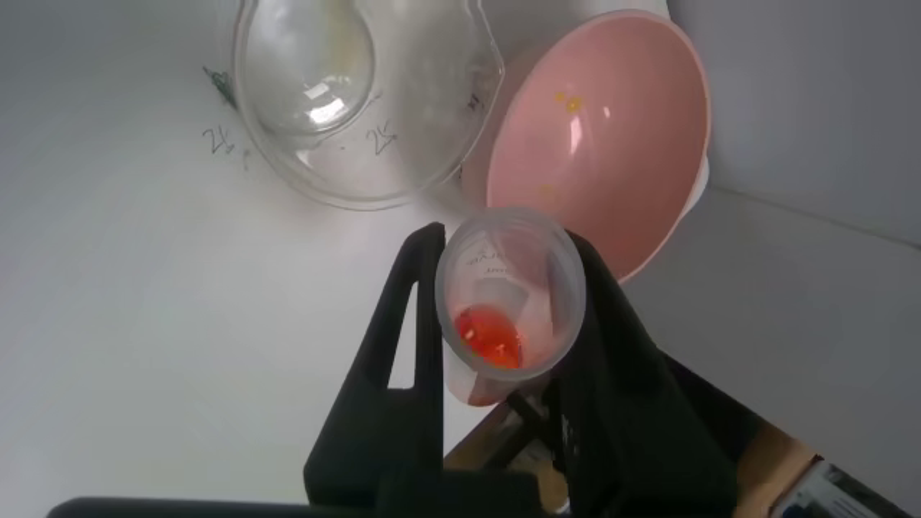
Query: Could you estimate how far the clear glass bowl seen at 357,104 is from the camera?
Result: About 9.4 inches
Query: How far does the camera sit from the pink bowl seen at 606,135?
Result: About 11.8 inches
